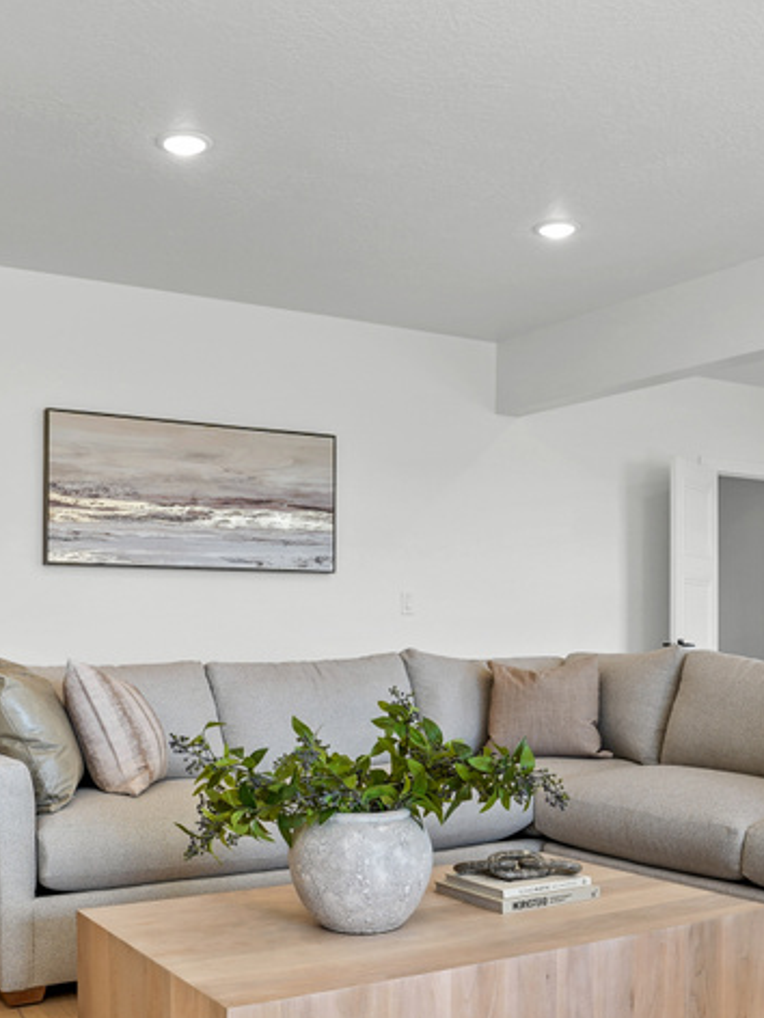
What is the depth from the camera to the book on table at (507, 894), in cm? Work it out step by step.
Opposite edges: (437, 892), (599, 891)
Real size across the view ≈ 35.2 cm
Size in the image = sqrt((599 - 437)^2 + (892 - 891)^2) = 162 px
Focal length ≈ 1180 px
Distance = focal length * real size / size in the image = 1180 * 35.2 / 162 = 256.4 cm
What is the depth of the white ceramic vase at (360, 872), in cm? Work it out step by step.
Opposite edges: (289, 872), (431, 872)
Real size across the view ≈ 27.9 cm
Size in the image = 431 - 289 = 142 px
Distance = focal length * real size / size in the image = 1180 * 27.9 / 142 = 231.8 cm
